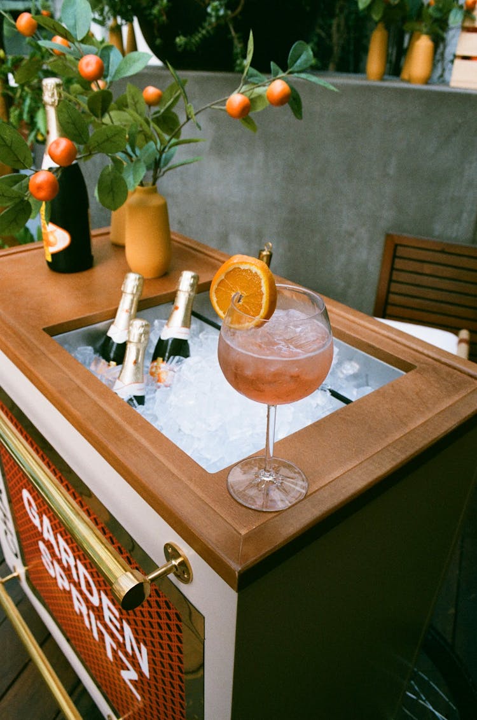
**Question:** Judging by the image, how wide do you think the orange slice is? Give it in mm. Roughly is fine. Tell me briefly.
**Answer:** About 66 millimeters across.

**Question:** Teleop here, how wide is the cocktail glass @ (x=274, y=381) so I can set the jaws? Give it in mm. Roughly is fine. Tell me briefly.
**Answer:** The cocktail glass @ (x=274, y=381): about 84 millimeters.

**Question:** Tell me the actual length of the glass base. Give it in mm. Roughly is fine. Tell me briefly.
**Answer:** It comes to about 75 millimeters.

**Question:** Okay, and how long is the yellow vase in background @ (x=147, y=232)? Give it in mm. Roughly is fine. Tell me briefly.
**Answer:** around 132 millimeters

**Question:** what is distance of the cocktail glass @ (x=274, y=381) to the camera
Give it in mm. Roughly is fine. Tell me briefly.
**Answer:** About 672 millimeters.

